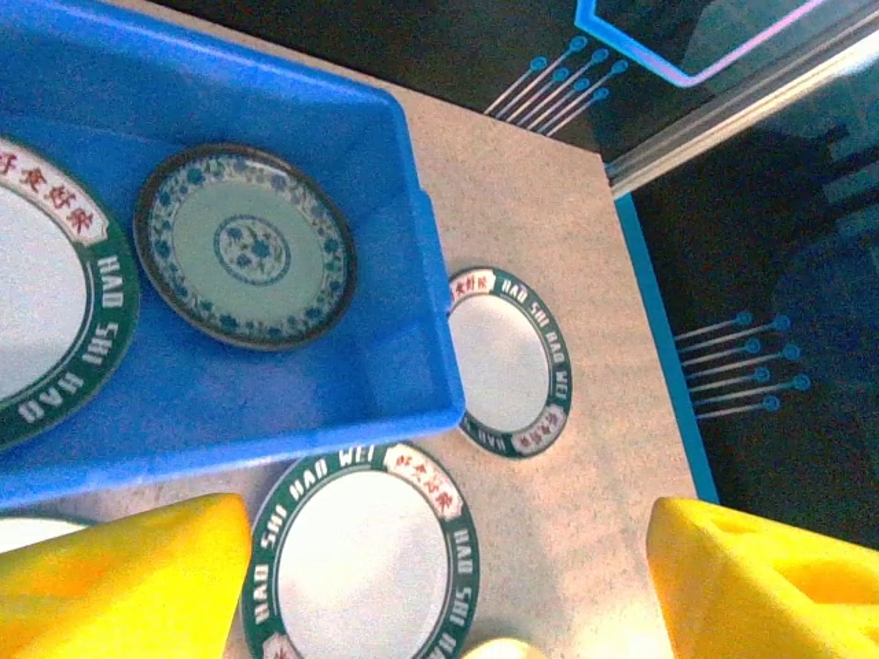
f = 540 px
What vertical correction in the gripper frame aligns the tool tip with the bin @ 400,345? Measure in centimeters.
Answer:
You'd move 10.7 cm down.
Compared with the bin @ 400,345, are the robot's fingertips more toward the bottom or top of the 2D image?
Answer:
The robot's fingertips are closer to the bottom edge than the bin @ 400,345.
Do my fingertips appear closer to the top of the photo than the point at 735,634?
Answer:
Yes.
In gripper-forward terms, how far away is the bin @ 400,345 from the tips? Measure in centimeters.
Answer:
25.9 cm from the fingertips.
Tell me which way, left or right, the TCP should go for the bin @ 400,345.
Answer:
left
